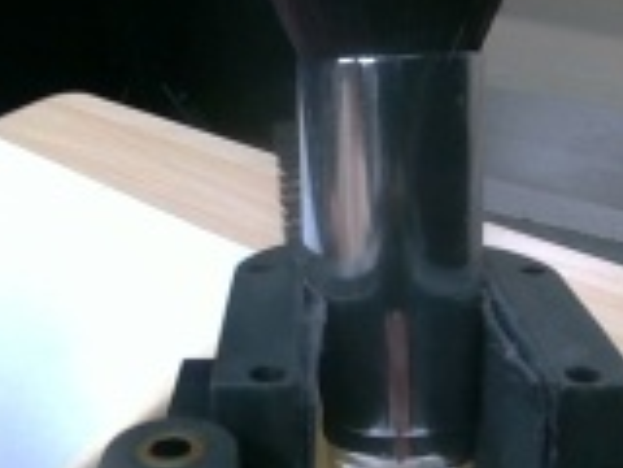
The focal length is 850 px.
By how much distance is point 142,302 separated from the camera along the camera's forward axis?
0.34m

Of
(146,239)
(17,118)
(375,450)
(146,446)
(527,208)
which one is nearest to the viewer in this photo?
(146,446)

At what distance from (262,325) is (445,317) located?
0.02 metres

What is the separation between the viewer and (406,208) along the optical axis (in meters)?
0.09

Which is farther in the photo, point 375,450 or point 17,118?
point 17,118

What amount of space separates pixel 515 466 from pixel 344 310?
0.02 m

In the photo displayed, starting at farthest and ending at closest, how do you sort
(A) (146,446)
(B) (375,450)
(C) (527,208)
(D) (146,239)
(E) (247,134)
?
(C) (527,208) > (E) (247,134) > (D) (146,239) > (B) (375,450) > (A) (146,446)

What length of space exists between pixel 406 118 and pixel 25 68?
1374 mm

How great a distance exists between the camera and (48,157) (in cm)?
51.3

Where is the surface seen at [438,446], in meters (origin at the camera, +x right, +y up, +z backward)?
(0.014, -0.023, -0.090)

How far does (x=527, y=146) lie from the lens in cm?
154.7

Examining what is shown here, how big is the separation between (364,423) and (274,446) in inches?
0.70

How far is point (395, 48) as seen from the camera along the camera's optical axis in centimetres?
8.3

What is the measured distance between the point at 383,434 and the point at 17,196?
38.1cm

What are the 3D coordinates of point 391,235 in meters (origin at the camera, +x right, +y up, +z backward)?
(0.008, 0.000, -0.086)

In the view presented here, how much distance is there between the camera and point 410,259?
8.6cm

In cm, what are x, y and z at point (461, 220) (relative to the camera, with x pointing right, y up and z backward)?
(1.5, 0.1, -8.7)

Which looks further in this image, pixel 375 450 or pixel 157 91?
pixel 157 91

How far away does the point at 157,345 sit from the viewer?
320 millimetres

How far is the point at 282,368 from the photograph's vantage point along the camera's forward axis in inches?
3.05

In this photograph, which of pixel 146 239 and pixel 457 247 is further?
pixel 146 239

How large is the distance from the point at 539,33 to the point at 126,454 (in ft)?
4.75

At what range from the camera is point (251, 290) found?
94mm
